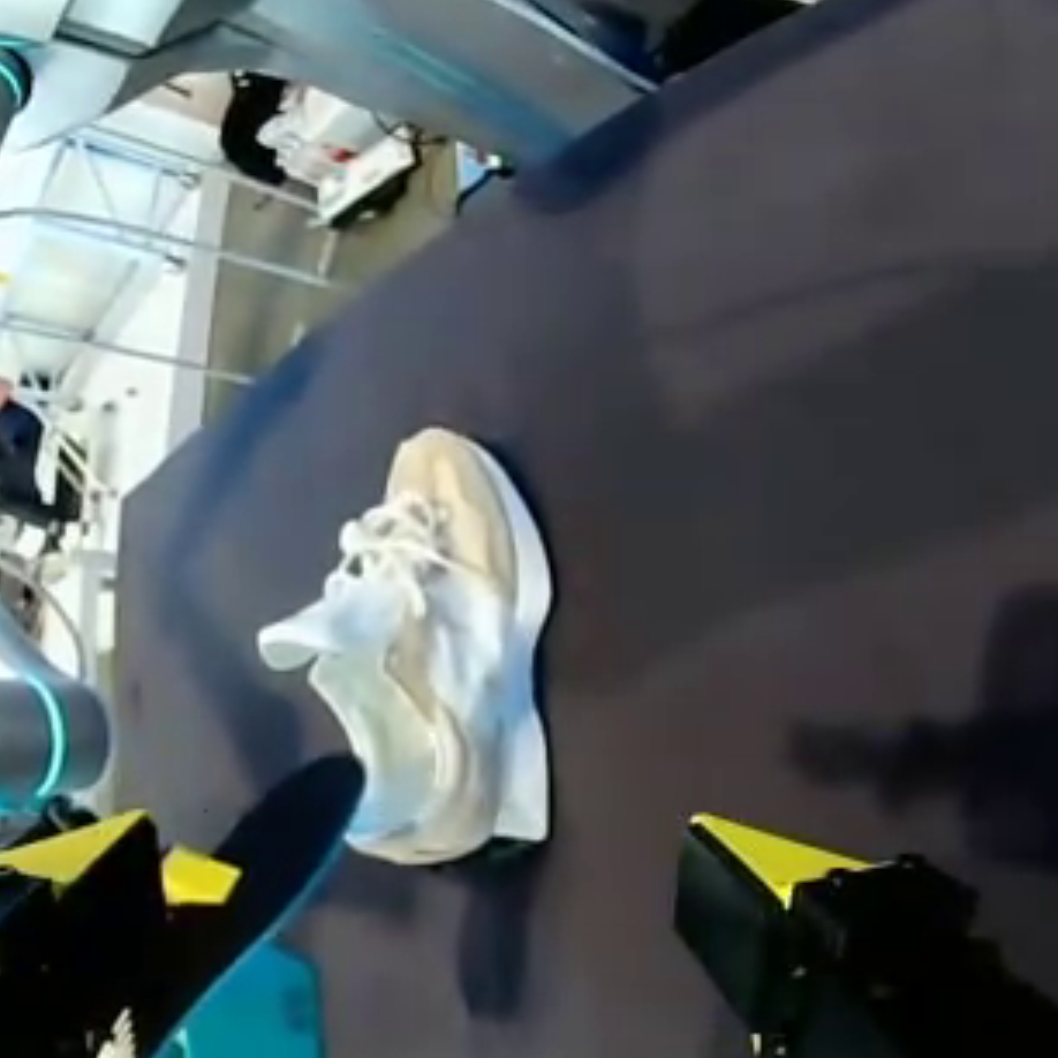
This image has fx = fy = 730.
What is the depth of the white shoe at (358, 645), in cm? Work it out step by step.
Actual span ≈ 16.5 cm
Opposite edges: (260, 644), (533, 648)
Span in the image = √((533 − 260)² + (648 − 644)²) = 273 px
Distance from the camera = focal length × actual span / span in the image = 730 × 16.5 / 273 = 44.1 cm
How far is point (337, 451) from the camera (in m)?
0.684
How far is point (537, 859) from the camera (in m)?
0.439
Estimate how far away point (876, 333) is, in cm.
30.9
